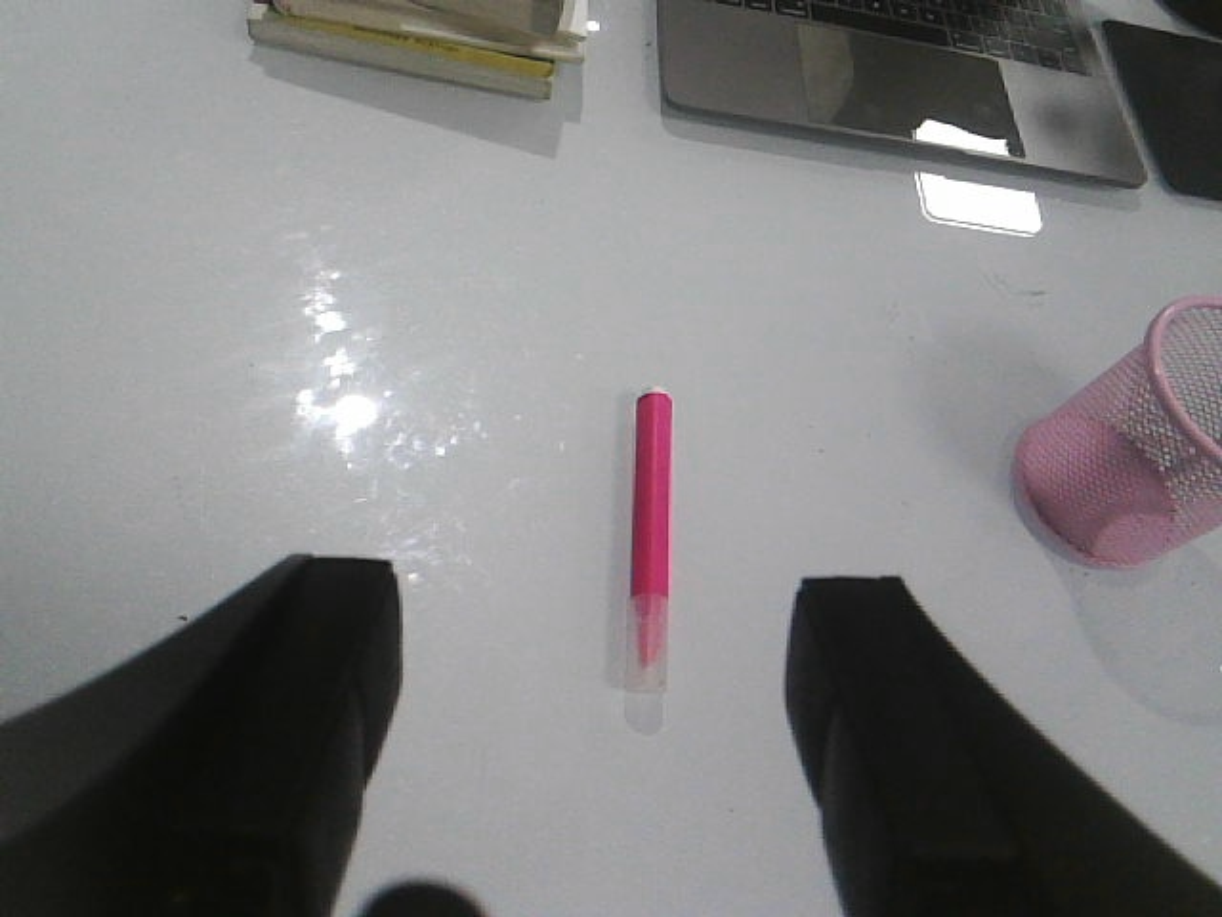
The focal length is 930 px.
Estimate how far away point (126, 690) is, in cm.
8.2
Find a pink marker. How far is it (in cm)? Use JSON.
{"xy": [652, 491], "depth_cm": 38.7}
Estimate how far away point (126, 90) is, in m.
0.45
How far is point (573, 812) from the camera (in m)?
0.33
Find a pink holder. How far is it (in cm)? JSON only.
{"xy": [1117, 469], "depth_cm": 39.4}
